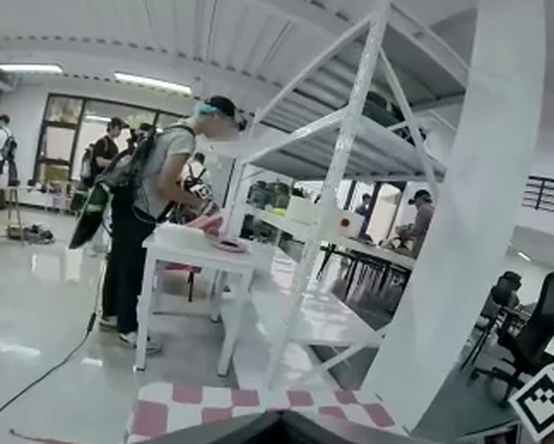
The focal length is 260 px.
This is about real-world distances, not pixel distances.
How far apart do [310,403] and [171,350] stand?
131.3 centimetres

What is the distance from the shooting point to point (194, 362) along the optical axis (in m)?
1.412

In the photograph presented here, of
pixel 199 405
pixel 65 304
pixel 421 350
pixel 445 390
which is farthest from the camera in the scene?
pixel 65 304

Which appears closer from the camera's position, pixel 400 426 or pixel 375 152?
pixel 400 426

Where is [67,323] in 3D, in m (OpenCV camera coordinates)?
(-1.445, 0.617, 1.375)

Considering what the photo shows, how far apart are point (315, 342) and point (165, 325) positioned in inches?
52.14

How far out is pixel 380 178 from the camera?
149.7 cm

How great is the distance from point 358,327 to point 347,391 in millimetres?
654

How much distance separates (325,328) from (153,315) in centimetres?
146.9

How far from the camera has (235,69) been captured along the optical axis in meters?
3.660

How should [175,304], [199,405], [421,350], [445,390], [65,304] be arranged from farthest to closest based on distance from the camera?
1. [175,304]
2. [65,304]
3. [445,390]
4. [421,350]
5. [199,405]

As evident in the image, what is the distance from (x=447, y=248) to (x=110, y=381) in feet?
5.498

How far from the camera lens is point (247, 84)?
3.798 meters

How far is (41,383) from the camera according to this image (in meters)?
0.840

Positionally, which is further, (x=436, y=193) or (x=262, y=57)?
(x=262, y=57)

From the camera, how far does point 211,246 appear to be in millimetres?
1449

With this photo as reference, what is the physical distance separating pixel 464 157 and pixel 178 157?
4.072 ft

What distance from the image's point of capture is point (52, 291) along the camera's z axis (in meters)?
1.705

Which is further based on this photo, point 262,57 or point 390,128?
point 262,57

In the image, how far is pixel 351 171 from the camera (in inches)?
66.02

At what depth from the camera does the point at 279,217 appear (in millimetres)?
1180

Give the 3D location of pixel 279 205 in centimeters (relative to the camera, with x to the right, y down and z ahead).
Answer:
(1.9, -12.2, 193.1)

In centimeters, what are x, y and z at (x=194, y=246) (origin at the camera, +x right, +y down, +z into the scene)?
(-44.3, 12.3, 134.5)
